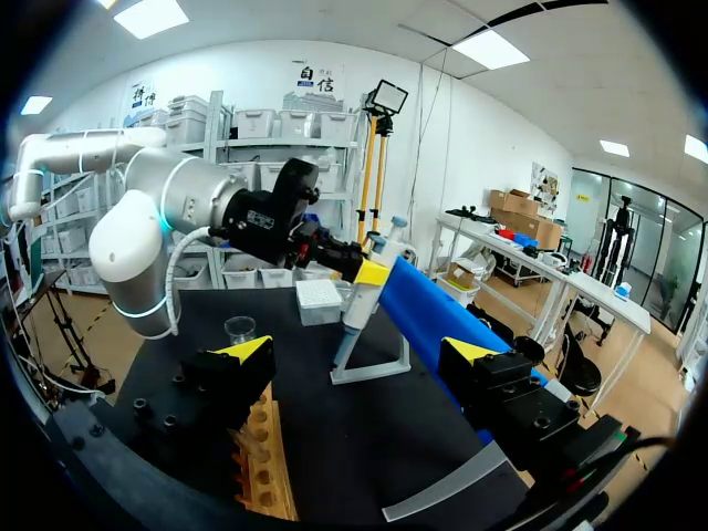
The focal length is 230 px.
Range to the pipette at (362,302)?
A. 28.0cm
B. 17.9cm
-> A.
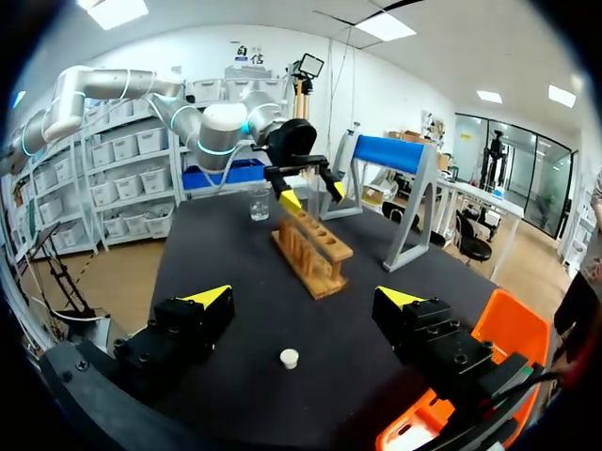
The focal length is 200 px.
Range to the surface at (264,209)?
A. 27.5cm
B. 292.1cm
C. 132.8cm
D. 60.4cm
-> D.
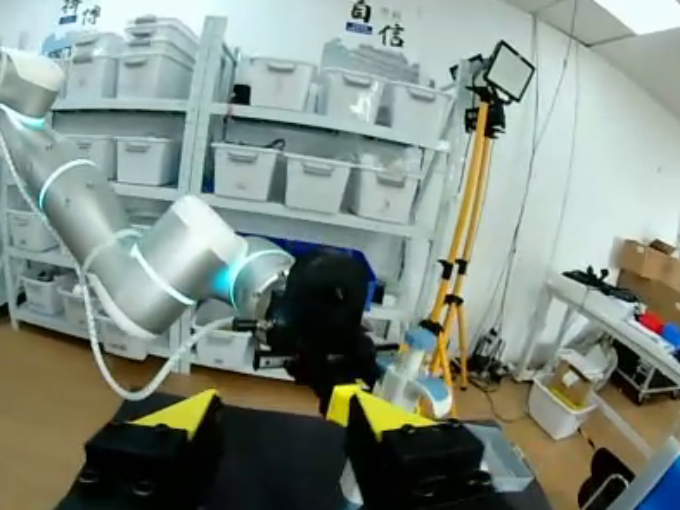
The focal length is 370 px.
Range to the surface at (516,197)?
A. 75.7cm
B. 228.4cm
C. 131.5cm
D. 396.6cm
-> B.
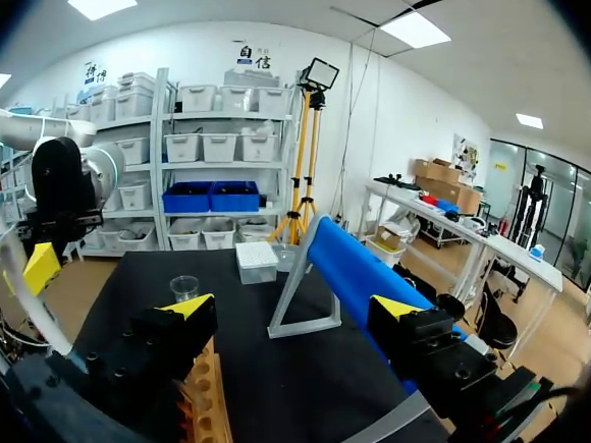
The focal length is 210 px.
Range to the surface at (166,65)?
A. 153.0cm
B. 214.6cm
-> A.
